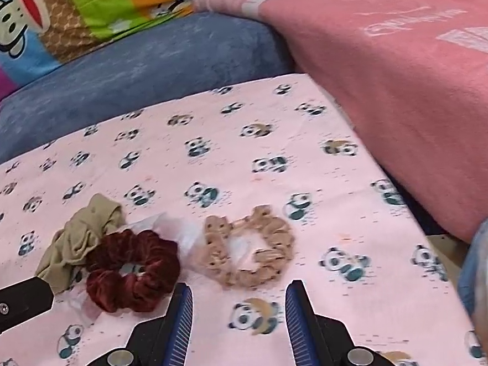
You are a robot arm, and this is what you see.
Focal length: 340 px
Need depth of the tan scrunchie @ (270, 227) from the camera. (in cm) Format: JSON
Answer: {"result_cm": 26.8}
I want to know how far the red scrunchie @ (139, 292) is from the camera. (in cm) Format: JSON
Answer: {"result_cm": 24.3}
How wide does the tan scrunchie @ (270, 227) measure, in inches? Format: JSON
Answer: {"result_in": 2.9}
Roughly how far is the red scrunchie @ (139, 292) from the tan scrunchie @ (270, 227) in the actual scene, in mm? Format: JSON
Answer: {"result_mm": 113}
